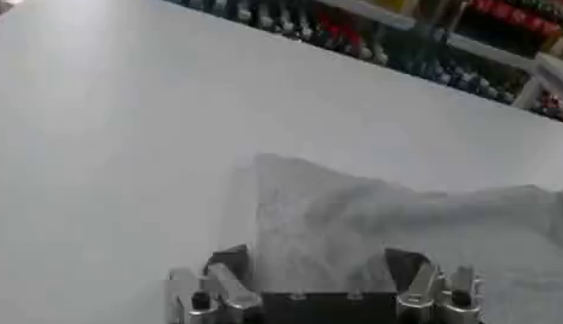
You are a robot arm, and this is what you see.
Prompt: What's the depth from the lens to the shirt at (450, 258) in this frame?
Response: 28.1 centimetres

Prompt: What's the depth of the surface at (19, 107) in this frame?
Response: 27.2 centimetres

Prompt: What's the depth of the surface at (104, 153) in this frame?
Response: 26.3 centimetres

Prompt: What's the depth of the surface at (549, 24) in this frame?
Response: 135.9 centimetres

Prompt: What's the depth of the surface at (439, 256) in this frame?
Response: 28.0 centimetres

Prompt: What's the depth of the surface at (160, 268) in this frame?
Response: 20.9 centimetres

